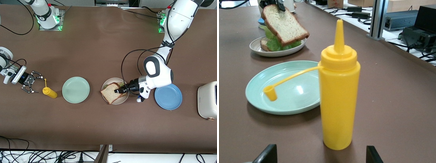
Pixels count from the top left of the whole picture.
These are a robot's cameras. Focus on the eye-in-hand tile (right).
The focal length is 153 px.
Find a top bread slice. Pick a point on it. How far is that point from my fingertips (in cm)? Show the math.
Where the fingertips would meet: at (322, 148), depth ≈ 16.4 cm
Top bread slice: at (284, 23), depth ≈ 49.6 cm
Forward = object depth - fingertip depth = 49.6 - 16.4 = 33.2 cm
Right of the fingertips ≈ -14.7 cm
Down from the fingertips ≈ -28.8 cm
Distance = √(forward² + right² + down²) = √(33.2² + (-14.7)² + (-28.8)²) = 46.3 cm
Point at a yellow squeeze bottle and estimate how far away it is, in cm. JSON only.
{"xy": [340, 100], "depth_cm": 16.6}
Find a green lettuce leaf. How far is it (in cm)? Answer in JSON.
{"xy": [274, 43], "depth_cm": 50.6}
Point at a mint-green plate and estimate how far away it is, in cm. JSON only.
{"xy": [284, 96], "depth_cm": 33.0}
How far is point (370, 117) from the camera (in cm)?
28.8
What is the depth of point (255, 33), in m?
0.712
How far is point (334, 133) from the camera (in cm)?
20.4
